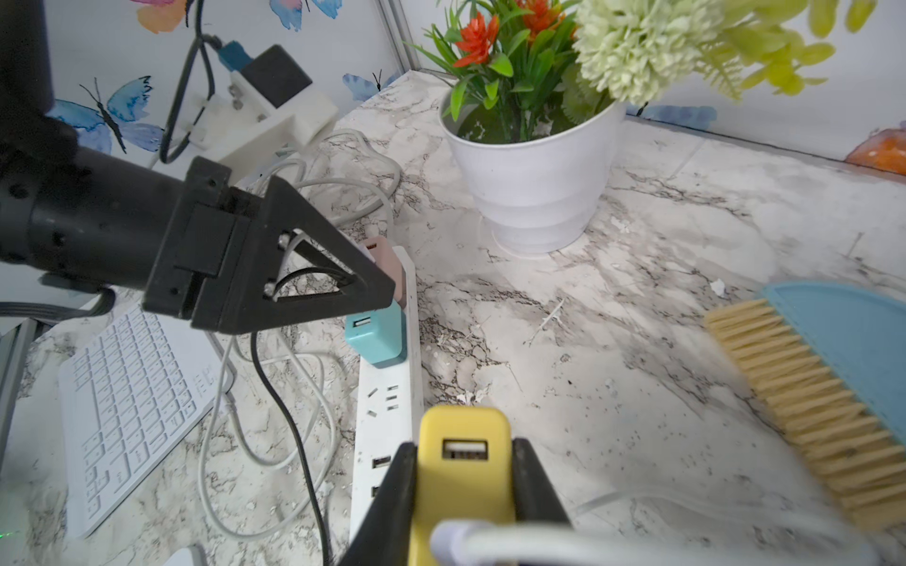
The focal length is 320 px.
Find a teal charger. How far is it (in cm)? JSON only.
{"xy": [375, 337], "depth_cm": 20.2}
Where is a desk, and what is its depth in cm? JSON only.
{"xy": [637, 319], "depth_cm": 22.7}
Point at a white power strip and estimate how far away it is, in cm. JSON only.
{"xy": [390, 401], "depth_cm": 21.7}
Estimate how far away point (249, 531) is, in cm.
22.0
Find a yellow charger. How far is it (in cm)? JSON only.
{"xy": [461, 495], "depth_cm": 7.8}
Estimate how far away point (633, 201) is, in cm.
28.6
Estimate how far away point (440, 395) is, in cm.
23.6
